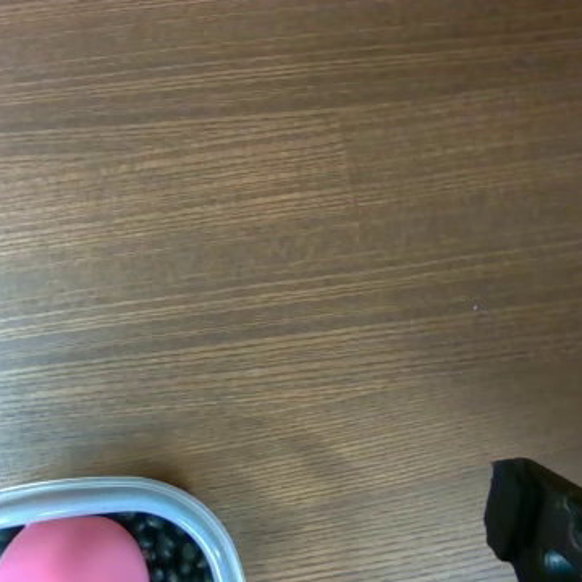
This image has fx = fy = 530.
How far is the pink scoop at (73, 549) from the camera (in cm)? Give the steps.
Real size ≈ 5.2 cm
Edges: (5, 549), (139, 549)
Size in the image = 139 - 5 = 134 px
Distance = focal length · real size / size in the image = 530 · 5.2 / 134 = 20.6 cm
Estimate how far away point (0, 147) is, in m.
0.278
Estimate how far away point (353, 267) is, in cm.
27.8
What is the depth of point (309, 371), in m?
0.273
